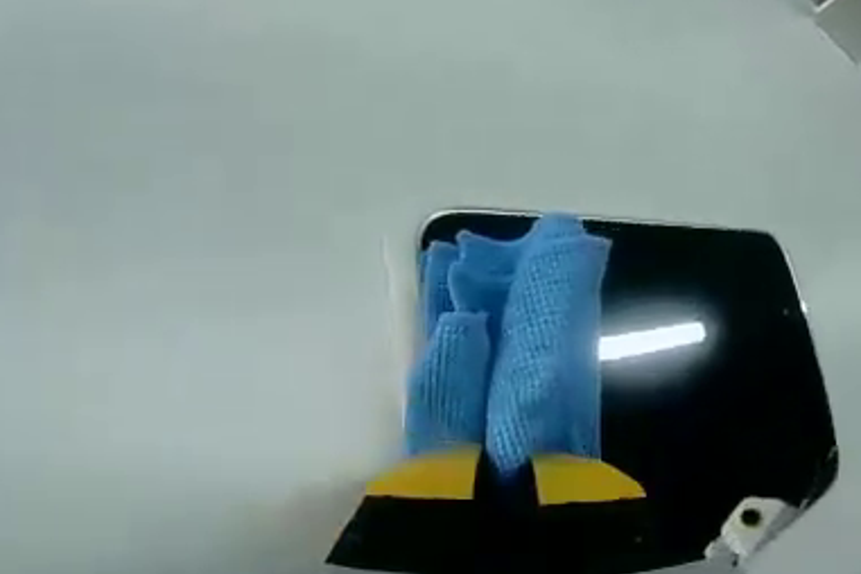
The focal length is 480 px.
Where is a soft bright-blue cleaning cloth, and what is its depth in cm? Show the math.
Position in the image: (507, 371)
Edge pixels: (425, 337), (597, 346)
Size in pixels = √((597 - 425)² + (346 - 337)²) = 172 px
True size ≈ 4.8 cm
Distance from the camera = focal length · true size / size in pixels = 480 · 4.8 / 172 = 13.4 cm
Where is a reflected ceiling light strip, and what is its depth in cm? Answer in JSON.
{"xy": [647, 342], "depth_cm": 18.6}
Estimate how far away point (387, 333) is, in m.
0.146
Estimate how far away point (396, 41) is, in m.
0.199
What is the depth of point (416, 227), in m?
0.166
